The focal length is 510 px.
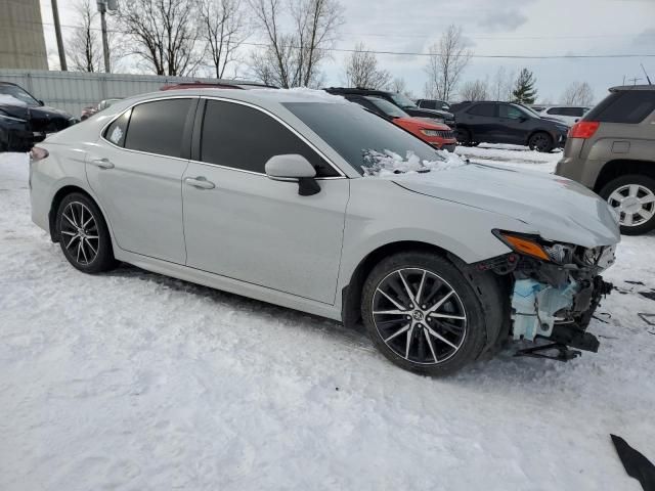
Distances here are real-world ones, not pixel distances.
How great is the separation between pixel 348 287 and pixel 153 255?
67.7 inches

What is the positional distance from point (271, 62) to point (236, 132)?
37360 millimetres

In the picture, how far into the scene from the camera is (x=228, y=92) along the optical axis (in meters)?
3.79

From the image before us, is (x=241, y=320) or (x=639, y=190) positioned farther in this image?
(x=639, y=190)

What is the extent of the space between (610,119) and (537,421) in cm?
501

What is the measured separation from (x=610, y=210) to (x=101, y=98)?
24.7 metres

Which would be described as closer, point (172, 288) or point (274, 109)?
point (274, 109)

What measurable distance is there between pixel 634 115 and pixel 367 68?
154ft

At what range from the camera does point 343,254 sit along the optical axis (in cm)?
312

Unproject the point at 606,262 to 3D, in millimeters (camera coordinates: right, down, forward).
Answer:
(1694, 103, 3125)

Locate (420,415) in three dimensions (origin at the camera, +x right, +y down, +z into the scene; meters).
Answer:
(0.48, 0.88, 2.65)

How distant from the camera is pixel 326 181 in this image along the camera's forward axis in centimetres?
319

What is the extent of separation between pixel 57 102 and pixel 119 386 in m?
24.0

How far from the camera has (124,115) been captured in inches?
167

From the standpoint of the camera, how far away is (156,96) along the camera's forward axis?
4145mm

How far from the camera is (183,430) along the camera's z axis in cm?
244

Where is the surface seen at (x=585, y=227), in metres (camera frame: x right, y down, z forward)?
(1.46, -0.10, 2.91)

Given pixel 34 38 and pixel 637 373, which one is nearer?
pixel 637 373

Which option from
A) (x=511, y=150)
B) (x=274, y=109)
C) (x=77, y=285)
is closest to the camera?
(x=274, y=109)

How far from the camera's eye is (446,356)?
2.92 metres

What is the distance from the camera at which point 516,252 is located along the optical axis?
8.78ft

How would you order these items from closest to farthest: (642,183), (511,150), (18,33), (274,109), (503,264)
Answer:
(503,264)
(274,109)
(642,183)
(511,150)
(18,33)

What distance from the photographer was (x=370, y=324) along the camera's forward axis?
124 inches
